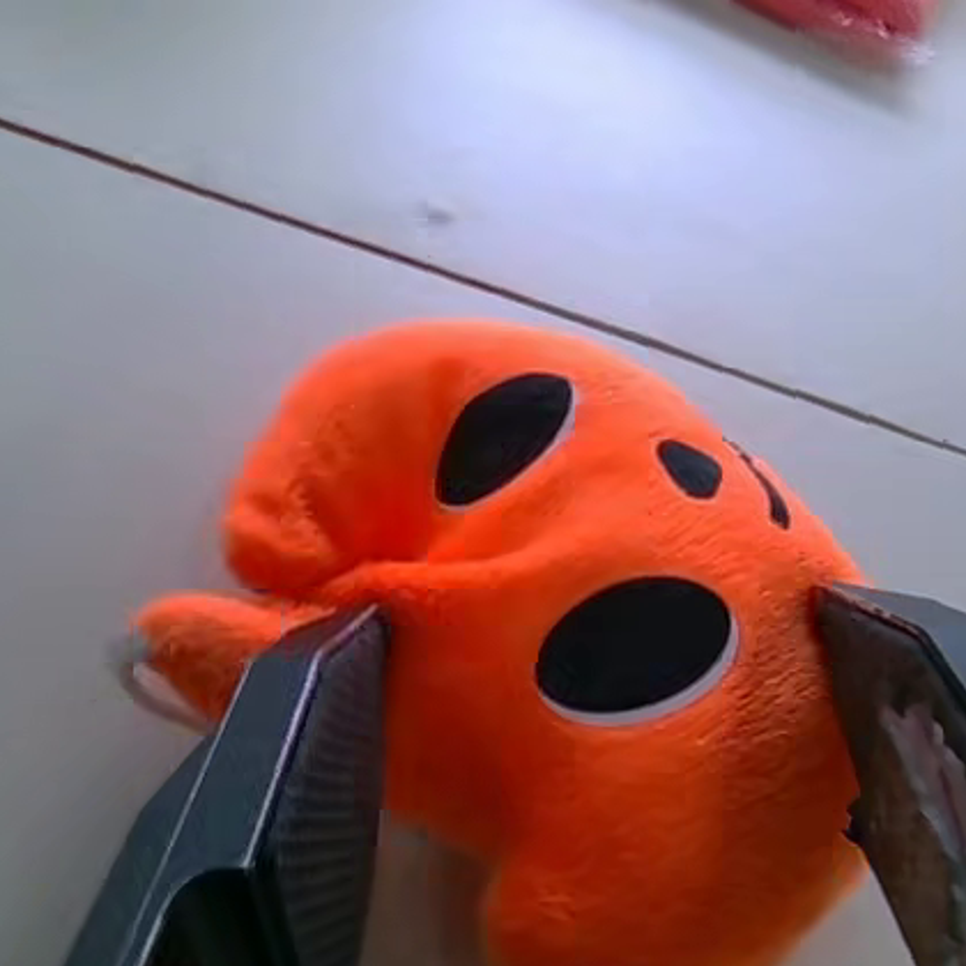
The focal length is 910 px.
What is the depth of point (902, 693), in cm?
8.0
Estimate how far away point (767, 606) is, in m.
0.100
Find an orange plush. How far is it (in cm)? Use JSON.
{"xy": [589, 576], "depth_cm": 9.8}
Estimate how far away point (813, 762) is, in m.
0.095
